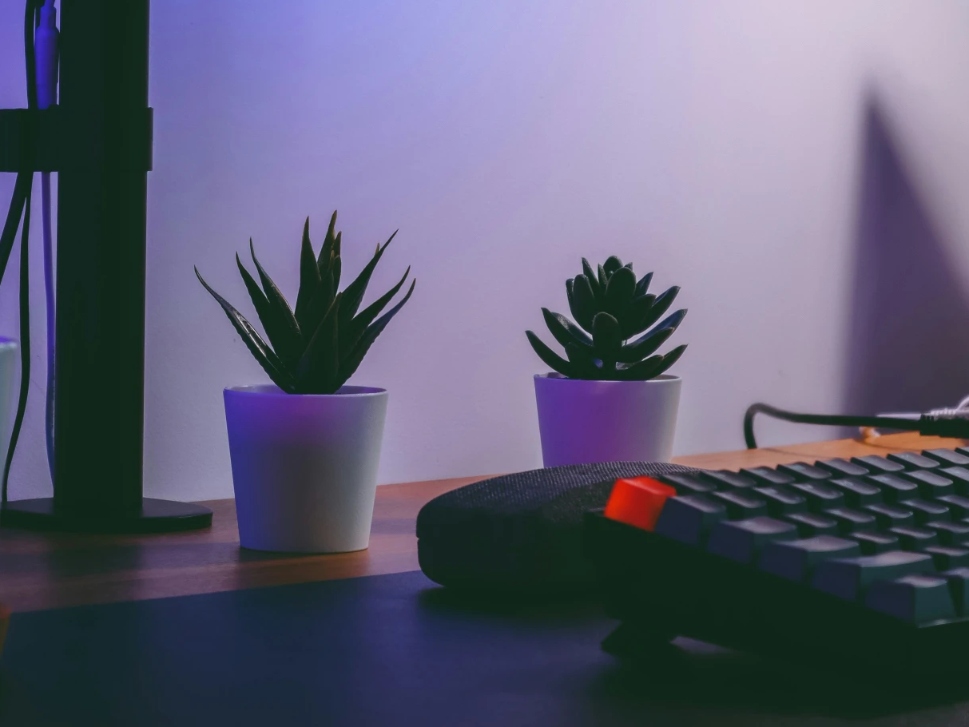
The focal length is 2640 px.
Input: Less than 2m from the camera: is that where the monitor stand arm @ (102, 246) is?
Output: yes
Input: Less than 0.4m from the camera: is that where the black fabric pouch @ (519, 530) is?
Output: no
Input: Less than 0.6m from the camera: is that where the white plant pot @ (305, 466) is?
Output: no
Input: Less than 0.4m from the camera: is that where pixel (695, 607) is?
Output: no
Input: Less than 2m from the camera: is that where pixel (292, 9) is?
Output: yes
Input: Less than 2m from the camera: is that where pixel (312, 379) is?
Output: yes
